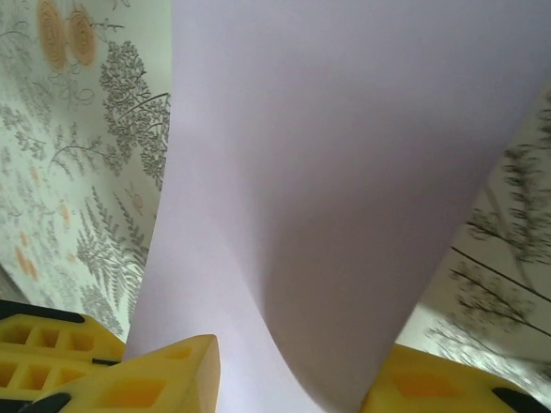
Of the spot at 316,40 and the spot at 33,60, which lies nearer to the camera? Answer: spot at 316,40
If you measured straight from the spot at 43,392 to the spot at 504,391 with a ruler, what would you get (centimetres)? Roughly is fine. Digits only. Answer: 14
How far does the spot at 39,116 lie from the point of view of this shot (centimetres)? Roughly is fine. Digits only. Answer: 27
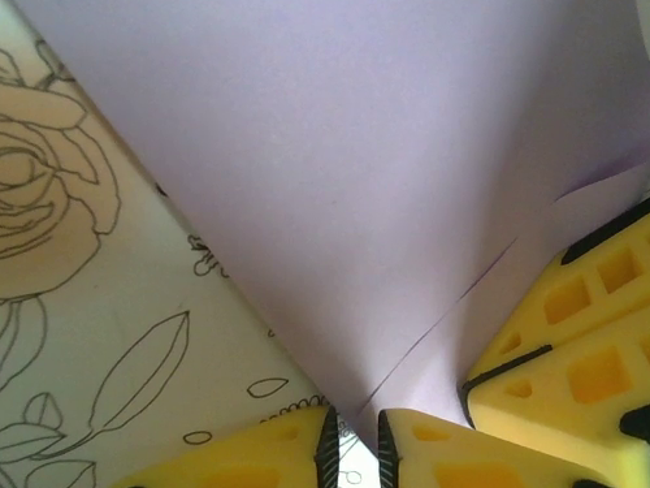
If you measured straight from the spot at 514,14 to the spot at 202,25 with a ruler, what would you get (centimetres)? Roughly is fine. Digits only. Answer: 6
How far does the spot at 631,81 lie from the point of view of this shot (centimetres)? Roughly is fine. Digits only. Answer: 11
